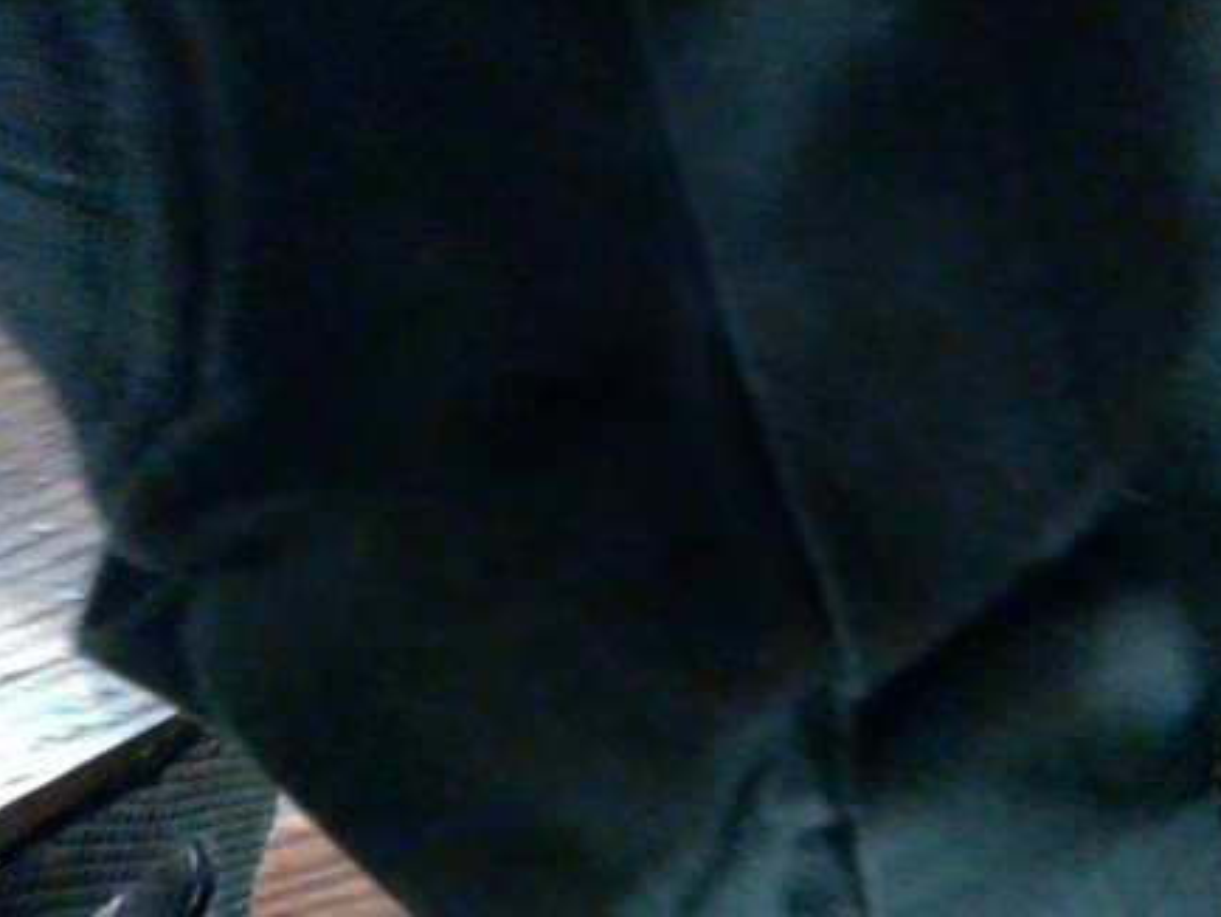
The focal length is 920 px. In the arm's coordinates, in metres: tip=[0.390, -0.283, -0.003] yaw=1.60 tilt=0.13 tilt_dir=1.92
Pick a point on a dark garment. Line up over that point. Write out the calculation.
Dark garment: pixel (786, 341)
Where the gripper would land: (704, 742)
Offset right in the picture ≈ 0.006 m
Offset up in the picture ≈ 0.045 m
Picture right, in the arm's axes = (cos(yaw), sin(yaw)) = (cos(1.60), sin(1.60)) = (-0.029, 1.000)
Picture up, in the arm's axes = (-sin(yaw), cos(yaw)) = (-1.000, -0.029)
Move = offset right × picture right + offset up × picture up = 0.006 × (-0.029, 1.000) + 0.045 × (-1.000, -0.029) = (-0.045, 0.005) m
Target = tip + move = (0.390, -0.283) + (-0.045, 0.005) = (0.345, -0.278) m
Distance to move = √((-0.045)² + 0.005²) = 0.045 m
Already lined up (within 0.02 m)? 0.045 ≥ 0.02, so no
